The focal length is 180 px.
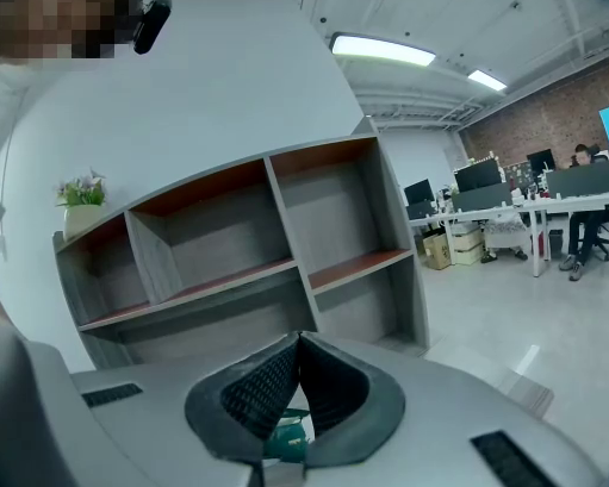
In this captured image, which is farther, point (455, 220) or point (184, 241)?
point (455, 220)

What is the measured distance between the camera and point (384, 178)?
388mm

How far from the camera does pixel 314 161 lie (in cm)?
41.6

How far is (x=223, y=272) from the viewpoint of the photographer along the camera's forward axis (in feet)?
1.413

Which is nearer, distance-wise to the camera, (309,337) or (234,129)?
(309,337)

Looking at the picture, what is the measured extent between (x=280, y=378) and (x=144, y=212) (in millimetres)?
446

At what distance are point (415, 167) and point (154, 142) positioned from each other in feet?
14.882

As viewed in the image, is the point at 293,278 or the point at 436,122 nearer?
the point at 293,278

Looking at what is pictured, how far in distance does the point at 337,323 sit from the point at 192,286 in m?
0.409

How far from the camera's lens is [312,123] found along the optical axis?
0.471 metres

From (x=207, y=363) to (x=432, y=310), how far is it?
6.973 ft

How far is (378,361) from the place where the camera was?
7.0cm

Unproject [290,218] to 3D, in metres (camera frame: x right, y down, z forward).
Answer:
(-0.037, -0.065, 0.463)

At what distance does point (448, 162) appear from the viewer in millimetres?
3669

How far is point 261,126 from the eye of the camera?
44.8cm

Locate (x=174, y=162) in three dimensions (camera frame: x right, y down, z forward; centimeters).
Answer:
(-35.7, -22.4, 41.0)

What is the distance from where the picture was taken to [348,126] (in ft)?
1.599
